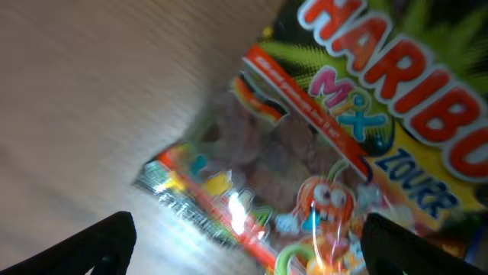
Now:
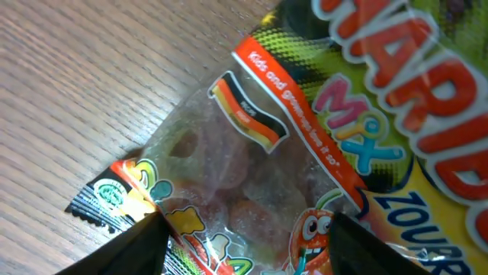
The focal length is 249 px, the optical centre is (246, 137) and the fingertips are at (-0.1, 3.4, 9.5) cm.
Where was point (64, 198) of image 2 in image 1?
[129, 175]
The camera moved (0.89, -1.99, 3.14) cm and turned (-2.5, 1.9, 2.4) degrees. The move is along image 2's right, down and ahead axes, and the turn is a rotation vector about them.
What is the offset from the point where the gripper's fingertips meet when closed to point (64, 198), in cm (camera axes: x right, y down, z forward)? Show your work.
In image 1: (129, 175)
Lens distortion: small
With the camera's turn undone = (129, 175) rotated by (2.5, -1.9, -2.4) degrees = (121, 170)
Parallax in x = 121 - 64 = 57 px
Pixels from centre = 121 - 246 = -125 px
Depth = (focal length * move right - pixels from centre * move ahead) / parallax = (249 * 0.89 - (-125) * 3.14) / 57 = (221.61 - (-392.5)) / 57 = 614.11 / 57 = 10.8 cm
Right of the camera = (x - centre x) * depth / focal length = (64 - 246) * 10.8 / 249 = -7.9 cm
Down from the camera = (y - centre y) * depth / focal length = (198 - 137) * 10.8 / 249 = 2.6 cm
Offset = (right, down, depth) - fingertips = (-7.9, 2.6, 10.8) - (-0.1, 3.4, 9.5) = (-7.8, -0.8, 1.3) cm
Between the fingers? no
